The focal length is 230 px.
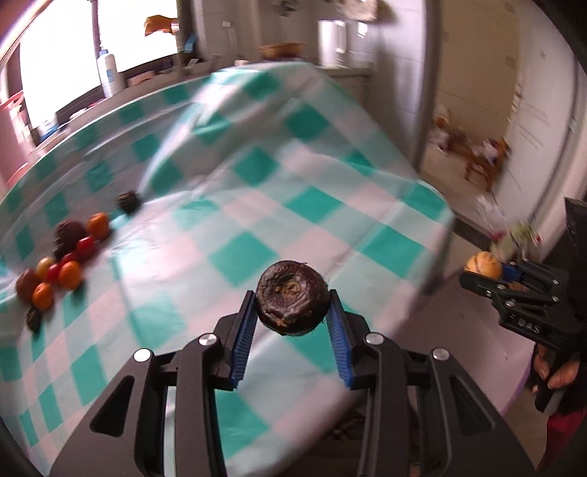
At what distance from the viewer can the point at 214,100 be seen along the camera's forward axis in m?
0.339

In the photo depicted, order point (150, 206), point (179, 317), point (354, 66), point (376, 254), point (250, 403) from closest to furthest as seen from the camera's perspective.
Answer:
point (250, 403)
point (179, 317)
point (376, 254)
point (150, 206)
point (354, 66)

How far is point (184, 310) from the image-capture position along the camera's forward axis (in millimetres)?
187

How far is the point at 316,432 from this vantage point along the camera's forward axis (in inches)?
4.60

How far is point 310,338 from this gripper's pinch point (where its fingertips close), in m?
0.057

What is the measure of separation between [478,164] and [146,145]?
8.228ft

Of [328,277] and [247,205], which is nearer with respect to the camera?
[328,277]

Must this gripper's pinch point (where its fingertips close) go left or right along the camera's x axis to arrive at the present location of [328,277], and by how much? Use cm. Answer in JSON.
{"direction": "right", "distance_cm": 3.3}

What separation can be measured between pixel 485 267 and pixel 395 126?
118.3 centimetres

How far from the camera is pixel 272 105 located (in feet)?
1.058

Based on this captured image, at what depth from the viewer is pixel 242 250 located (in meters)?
0.234

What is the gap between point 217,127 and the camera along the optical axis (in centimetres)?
32.2

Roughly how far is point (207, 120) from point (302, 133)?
0.540 ft

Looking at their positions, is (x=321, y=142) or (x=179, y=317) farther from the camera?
(x=321, y=142)

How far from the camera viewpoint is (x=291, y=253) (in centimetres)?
22.7

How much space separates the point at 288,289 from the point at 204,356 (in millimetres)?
56

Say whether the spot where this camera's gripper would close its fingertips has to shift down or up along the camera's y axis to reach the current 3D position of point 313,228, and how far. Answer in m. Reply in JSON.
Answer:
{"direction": "up", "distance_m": 0.050}

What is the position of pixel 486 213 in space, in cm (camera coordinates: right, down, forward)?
(152.8, -22.1, 128.4)

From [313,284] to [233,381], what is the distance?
0.205ft

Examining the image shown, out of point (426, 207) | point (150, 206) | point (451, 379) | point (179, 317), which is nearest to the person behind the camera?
point (451, 379)

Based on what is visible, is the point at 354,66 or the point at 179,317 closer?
the point at 179,317

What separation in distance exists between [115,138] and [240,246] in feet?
1.223

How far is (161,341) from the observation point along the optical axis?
16.4cm

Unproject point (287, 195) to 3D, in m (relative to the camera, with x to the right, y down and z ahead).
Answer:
(-0.007, -0.061, 0.294)

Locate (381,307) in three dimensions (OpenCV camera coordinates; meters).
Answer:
(0.077, 0.057, 0.180)

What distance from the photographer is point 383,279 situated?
0.653ft

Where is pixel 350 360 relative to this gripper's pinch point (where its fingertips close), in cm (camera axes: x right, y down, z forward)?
(2.0, 0.6, -6.3)
